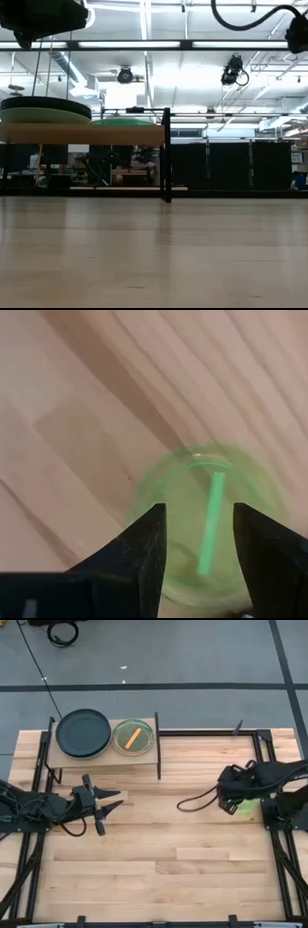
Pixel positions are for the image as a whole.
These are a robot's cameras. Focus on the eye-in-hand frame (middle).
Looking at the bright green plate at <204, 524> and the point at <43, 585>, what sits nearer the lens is the point at <43, 585>.
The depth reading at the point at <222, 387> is 26.8 cm.
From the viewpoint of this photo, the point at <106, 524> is 24.8 cm away.
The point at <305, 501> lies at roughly 28.5 cm from the camera.
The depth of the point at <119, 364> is 25.1 cm.
